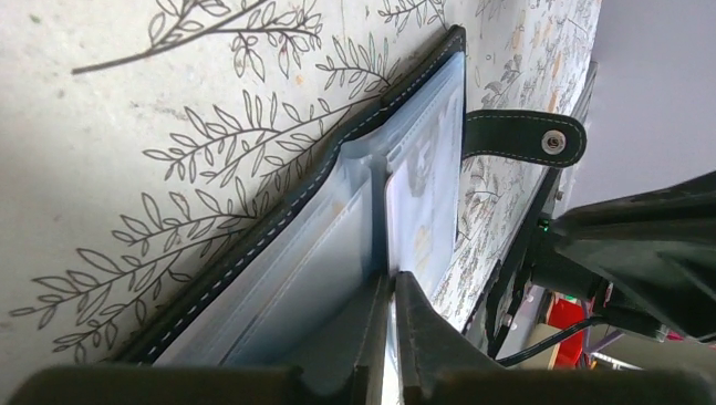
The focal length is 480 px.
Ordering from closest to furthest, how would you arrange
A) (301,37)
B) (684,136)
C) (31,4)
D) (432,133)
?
(31,4)
(301,37)
(432,133)
(684,136)

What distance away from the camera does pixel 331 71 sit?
4.43 inches

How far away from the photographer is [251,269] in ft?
0.320

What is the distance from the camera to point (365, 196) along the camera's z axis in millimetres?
127

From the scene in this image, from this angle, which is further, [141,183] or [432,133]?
[432,133]

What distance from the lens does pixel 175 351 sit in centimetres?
8.5

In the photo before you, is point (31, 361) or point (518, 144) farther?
point (518, 144)

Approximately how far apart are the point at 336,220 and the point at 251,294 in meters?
0.030

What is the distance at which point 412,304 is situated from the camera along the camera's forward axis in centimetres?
10.7

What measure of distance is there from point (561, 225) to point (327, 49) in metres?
0.119

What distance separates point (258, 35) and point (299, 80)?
0.050 ft

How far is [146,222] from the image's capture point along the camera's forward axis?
0.263 feet

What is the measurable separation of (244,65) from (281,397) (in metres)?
0.070

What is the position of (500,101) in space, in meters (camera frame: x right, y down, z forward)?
(0.076, -0.054, 0.248)

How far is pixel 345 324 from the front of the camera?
9.5cm

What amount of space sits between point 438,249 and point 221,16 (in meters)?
0.119

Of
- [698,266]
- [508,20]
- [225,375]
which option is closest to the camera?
[225,375]

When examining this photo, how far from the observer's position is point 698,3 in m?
0.505

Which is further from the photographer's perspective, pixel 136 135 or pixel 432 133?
pixel 432 133

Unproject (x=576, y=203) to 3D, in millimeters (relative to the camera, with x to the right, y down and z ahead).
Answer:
(345, 1, 724)

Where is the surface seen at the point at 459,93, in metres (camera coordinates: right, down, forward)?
(0.036, -0.038, 0.165)

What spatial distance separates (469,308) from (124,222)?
27.0cm

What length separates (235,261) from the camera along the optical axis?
95 millimetres
